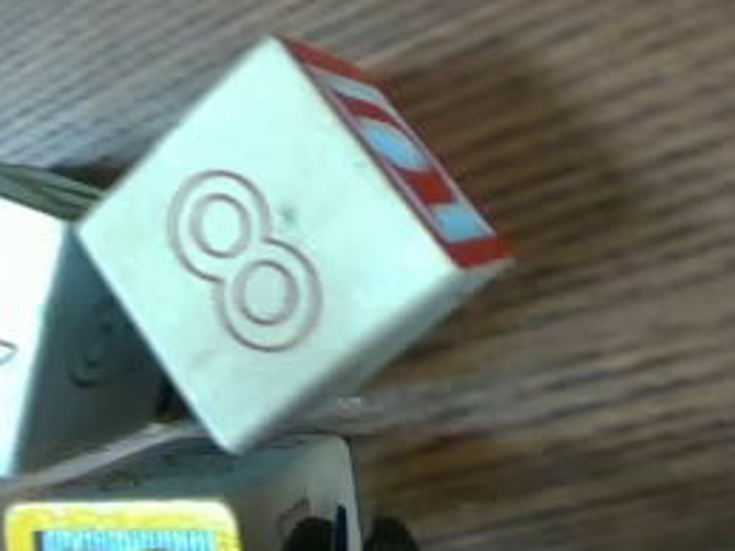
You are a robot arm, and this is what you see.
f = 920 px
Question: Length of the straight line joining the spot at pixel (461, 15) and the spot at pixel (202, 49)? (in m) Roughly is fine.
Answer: About 0.04 m, straight-line.

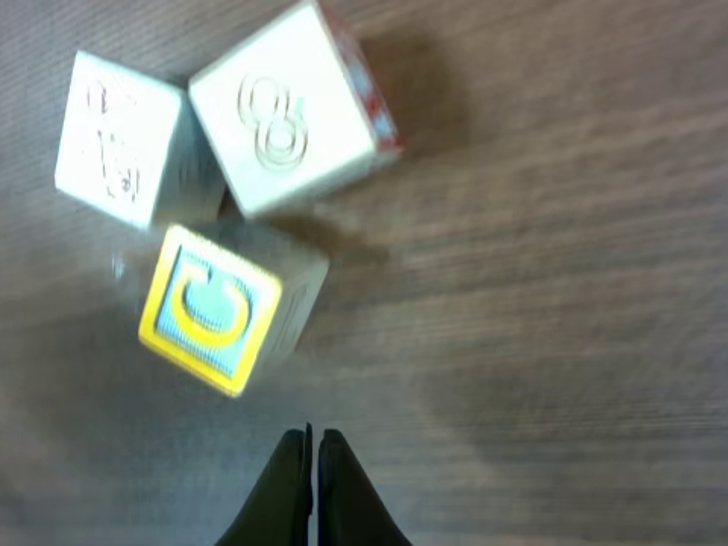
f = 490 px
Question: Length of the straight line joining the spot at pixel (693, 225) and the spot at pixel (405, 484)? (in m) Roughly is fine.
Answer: About 0.09 m, straight-line.

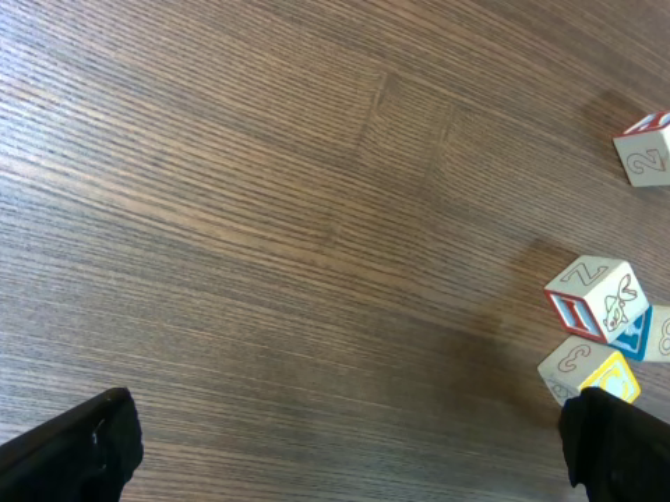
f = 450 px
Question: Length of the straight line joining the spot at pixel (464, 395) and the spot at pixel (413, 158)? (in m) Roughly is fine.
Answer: About 0.12 m, straight-line.

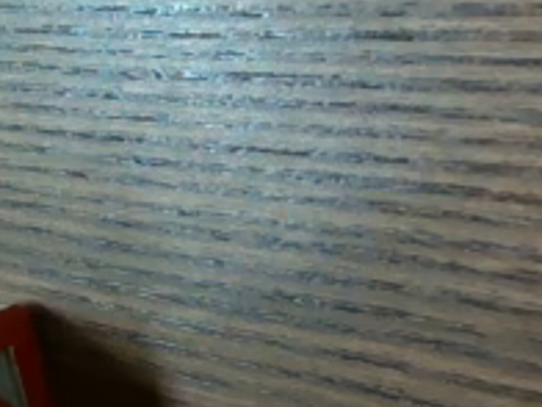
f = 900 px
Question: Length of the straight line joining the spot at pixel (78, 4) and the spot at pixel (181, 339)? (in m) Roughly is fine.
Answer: About 0.04 m, straight-line.

